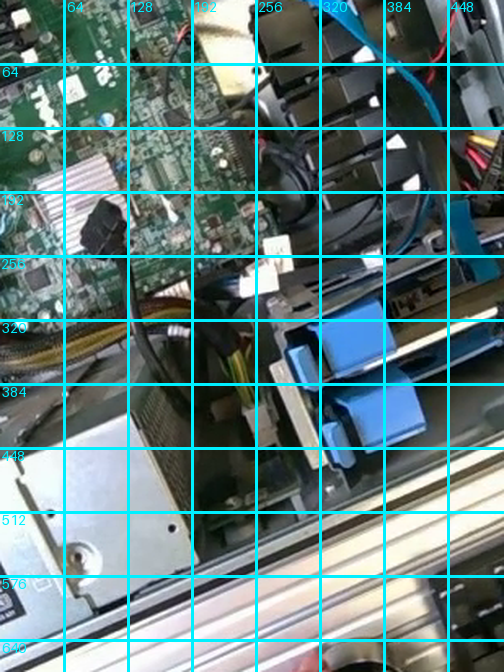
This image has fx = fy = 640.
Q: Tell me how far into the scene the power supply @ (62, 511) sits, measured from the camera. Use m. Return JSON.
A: {"value_m": 0.236}
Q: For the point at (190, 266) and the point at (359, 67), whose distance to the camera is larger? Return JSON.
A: {"value": "point at (190, 266)"}
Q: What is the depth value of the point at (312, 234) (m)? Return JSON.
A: {"value_m": 0.378}
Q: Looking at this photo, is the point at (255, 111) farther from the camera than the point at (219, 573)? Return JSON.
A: {"value": true}
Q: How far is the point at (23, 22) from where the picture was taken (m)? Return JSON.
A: {"value_m": 0.325}
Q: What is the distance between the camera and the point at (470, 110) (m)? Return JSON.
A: {"value_m": 0.283}
